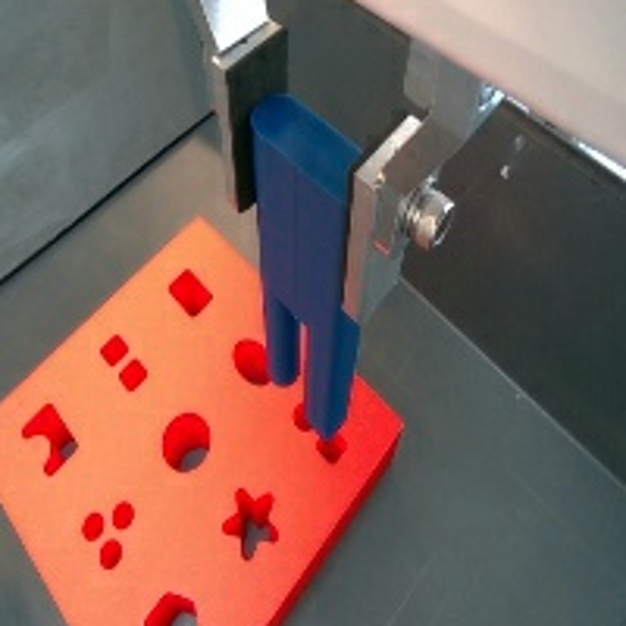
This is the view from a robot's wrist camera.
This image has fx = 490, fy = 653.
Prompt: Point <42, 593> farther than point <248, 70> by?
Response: about 20.6 cm

